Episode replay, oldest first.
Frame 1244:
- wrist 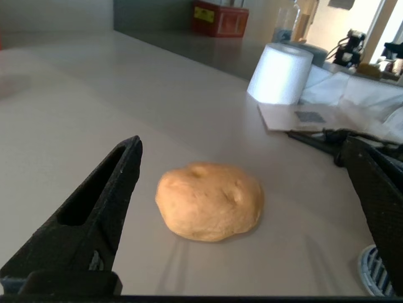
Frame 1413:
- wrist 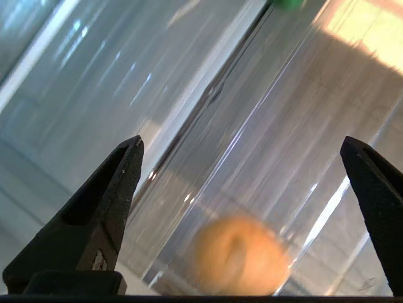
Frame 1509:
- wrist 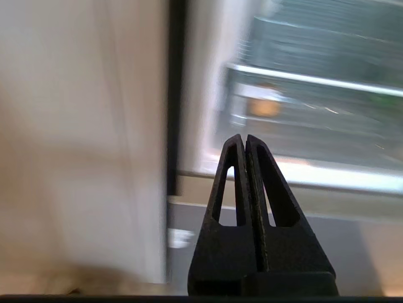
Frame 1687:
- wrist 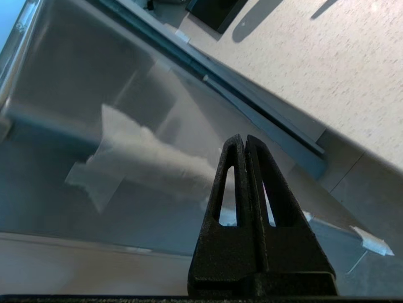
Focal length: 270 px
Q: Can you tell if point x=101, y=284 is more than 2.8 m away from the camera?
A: no
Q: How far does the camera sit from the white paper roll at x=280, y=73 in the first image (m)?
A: 0.467 m.
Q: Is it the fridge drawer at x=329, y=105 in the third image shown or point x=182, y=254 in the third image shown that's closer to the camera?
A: Looks like the fridge drawer at x=329, y=105 in the third image shown.
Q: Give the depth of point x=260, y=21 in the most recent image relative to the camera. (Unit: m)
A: Roughly 0.547 m.
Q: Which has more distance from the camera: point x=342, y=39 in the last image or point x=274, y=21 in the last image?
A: Point x=274, y=21 in the last image is more distant.
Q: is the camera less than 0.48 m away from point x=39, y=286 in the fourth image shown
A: no
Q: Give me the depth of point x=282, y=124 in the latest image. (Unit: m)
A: Roughly 1.001 m.
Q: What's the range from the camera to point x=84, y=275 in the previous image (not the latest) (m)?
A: Its depth is about 1.042 m.
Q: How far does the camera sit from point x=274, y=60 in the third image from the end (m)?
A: It's about 0.369 m away.
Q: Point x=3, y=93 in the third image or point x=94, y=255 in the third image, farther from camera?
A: My answer is point x=94, y=255 in the third image.
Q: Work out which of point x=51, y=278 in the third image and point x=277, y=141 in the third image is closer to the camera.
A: It looks like point x=277, y=141 in the third image is nearer.
